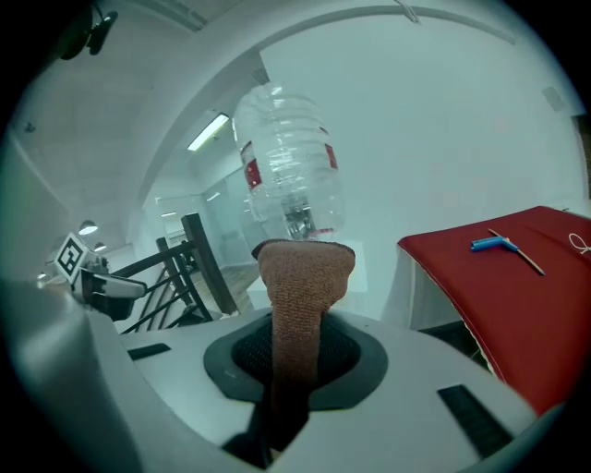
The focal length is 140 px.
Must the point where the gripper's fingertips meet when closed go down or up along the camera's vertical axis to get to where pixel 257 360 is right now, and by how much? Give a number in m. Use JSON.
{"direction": "down", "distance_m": 0.021}

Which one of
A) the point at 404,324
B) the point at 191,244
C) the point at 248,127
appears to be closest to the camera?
the point at 248,127

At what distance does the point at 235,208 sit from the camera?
127.03 inches

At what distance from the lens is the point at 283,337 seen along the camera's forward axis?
7.4 centimetres

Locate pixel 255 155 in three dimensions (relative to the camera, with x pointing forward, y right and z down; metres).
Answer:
(0.270, -0.091, -0.176)

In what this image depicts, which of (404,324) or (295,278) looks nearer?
(295,278)

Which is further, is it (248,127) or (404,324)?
(404,324)

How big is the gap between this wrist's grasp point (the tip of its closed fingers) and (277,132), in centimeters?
30.5

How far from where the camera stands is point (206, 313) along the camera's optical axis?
3.721ft

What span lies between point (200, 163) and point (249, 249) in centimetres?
263.8

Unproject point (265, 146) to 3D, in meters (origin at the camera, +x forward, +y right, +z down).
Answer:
(0.258, -0.066, -0.189)

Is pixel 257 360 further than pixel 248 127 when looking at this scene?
No

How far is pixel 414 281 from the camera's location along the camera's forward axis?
0.547m

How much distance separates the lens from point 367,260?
63.8 centimetres

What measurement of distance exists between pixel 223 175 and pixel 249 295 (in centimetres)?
347.3

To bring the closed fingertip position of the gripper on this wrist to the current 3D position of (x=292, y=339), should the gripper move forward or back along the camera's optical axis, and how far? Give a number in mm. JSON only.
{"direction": "back", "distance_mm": 33}

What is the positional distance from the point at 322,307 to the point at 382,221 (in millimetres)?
623

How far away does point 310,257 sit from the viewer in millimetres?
92

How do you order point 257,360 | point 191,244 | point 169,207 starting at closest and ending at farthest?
point 257,360, point 191,244, point 169,207

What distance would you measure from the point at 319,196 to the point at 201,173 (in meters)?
4.082

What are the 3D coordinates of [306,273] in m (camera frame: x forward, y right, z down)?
(0.085, 0.005, 0.023)

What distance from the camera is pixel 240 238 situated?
344.7cm

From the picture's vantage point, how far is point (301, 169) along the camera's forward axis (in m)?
0.266

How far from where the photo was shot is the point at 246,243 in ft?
11.275

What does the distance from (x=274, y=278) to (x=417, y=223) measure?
70.1 centimetres

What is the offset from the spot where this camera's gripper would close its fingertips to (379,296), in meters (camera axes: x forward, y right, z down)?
(0.550, 0.453, 0.267)

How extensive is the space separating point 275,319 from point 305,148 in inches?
11.76
